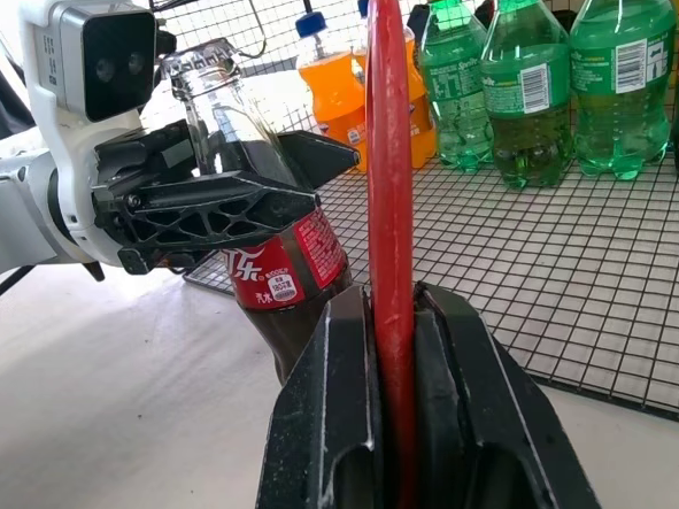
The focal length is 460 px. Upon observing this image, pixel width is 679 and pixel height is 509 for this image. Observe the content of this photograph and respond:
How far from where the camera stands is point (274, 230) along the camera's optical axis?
162 mm

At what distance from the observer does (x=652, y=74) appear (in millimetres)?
290

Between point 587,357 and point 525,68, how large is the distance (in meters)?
0.196

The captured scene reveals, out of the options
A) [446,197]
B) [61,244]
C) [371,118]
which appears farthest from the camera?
[446,197]

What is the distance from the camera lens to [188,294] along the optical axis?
38.9 cm

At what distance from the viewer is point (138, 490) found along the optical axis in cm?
23.7

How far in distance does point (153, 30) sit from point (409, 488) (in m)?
0.203

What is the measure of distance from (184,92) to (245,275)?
0.075 metres

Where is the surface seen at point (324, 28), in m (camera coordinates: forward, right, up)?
(0.430, -0.014, 0.215)

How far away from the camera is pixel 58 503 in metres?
0.244

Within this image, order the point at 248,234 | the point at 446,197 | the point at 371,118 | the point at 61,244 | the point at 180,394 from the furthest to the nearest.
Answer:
the point at 446,197 > the point at 180,394 > the point at 61,244 > the point at 248,234 > the point at 371,118

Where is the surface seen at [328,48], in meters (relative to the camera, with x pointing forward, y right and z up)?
(0.437, -0.011, 0.199)

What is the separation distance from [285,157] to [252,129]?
17 millimetres

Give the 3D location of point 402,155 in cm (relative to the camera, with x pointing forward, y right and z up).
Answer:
(7.0, 1.0, 1.5)

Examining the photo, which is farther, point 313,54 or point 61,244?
point 313,54

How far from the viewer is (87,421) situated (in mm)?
293

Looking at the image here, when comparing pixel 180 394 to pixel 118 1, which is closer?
pixel 118 1

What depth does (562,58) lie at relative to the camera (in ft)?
0.996

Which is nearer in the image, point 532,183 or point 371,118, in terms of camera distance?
point 371,118

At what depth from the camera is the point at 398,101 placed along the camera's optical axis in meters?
0.072

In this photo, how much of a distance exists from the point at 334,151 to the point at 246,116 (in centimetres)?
5.0

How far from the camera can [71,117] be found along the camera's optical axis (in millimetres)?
188

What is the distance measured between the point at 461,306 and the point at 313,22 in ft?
1.370
